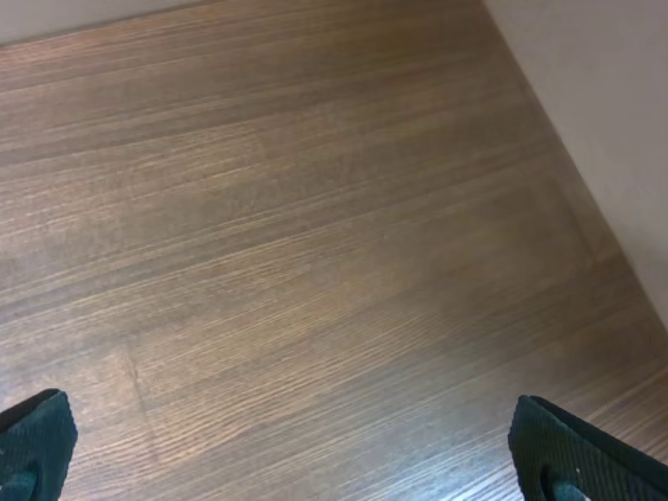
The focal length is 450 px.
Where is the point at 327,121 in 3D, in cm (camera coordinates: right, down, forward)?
(-0.7, -12.5, 44.0)

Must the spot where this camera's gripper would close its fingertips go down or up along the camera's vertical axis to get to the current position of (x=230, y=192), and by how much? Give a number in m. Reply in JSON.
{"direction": "up", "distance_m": 0.086}

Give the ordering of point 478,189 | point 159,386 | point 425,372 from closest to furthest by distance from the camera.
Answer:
point 159,386
point 425,372
point 478,189

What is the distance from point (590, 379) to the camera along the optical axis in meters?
0.448

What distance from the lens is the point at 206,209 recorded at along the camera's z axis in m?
0.385

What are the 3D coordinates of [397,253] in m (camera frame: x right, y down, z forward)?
(0.057, 0.003, 0.424)

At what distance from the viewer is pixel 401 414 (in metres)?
0.388

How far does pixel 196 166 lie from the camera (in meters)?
0.392

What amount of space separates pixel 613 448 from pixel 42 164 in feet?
1.362

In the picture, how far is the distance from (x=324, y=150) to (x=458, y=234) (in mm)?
151

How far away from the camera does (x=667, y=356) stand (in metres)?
0.479

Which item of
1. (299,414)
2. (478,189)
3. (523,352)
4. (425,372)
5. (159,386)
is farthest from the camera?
(478,189)

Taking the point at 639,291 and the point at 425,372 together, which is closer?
the point at 425,372

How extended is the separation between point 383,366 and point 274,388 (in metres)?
0.096

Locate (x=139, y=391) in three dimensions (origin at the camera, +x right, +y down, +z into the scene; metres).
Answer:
(-0.150, 0.109, 0.335)

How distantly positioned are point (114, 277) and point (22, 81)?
0.195 m

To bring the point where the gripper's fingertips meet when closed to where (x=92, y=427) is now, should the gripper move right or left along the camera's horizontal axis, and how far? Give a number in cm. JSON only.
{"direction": "left", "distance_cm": 17.1}

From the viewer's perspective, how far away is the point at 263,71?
43.4 centimetres

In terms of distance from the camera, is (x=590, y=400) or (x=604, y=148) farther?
(x=604, y=148)

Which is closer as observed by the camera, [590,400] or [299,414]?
[299,414]

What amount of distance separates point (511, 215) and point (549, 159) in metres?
0.085

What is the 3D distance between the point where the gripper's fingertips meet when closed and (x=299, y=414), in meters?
0.288

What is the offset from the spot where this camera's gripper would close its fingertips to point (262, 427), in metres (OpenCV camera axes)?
(-0.048, 0.106, 0.259)

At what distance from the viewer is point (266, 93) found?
1.409 feet

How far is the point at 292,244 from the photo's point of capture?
39.9 cm

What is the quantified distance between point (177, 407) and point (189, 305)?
79mm

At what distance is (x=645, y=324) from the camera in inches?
18.95
